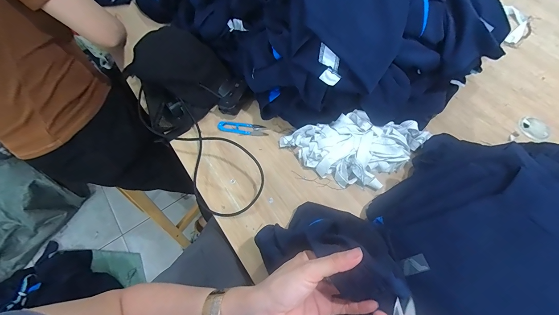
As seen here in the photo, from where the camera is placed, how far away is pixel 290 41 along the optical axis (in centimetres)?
46.3

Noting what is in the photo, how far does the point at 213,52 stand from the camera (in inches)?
24.79

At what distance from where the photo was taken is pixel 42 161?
0.565m

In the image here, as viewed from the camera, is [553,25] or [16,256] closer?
[553,25]

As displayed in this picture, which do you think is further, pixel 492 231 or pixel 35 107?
pixel 35 107

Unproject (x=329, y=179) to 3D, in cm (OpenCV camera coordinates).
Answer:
(10.6, 4.6, 55.9)

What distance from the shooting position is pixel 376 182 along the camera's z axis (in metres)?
0.530

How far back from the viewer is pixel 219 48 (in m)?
0.626

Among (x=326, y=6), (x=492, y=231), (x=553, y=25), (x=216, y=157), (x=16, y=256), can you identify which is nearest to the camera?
(x=492, y=231)

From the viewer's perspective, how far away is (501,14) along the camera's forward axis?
54.7cm

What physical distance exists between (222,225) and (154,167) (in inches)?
10.04

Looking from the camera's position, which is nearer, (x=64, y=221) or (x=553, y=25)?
(x=553, y=25)

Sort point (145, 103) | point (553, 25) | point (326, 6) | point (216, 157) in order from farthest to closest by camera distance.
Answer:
point (553, 25), point (145, 103), point (216, 157), point (326, 6)

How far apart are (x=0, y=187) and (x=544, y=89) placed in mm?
1941

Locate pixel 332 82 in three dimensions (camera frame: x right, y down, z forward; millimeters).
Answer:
(92, -130, 457)

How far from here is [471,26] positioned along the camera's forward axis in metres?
0.493

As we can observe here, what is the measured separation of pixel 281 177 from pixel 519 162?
1.287 ft

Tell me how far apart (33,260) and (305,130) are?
1.366 meters

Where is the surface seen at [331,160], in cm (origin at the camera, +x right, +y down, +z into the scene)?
(10.7, 0.7, 53.9)

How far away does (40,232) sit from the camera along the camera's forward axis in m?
1.189

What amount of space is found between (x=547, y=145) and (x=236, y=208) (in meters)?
0.571

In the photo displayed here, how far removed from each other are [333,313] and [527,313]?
10.20 inches

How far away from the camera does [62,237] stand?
3.974 feet
